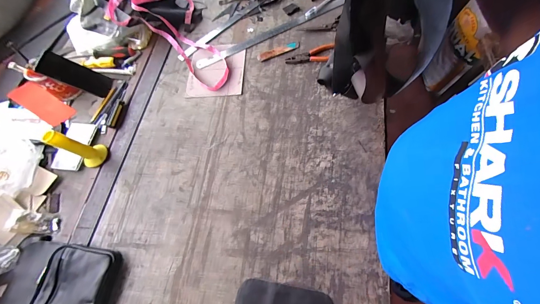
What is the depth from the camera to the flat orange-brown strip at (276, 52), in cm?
80.5
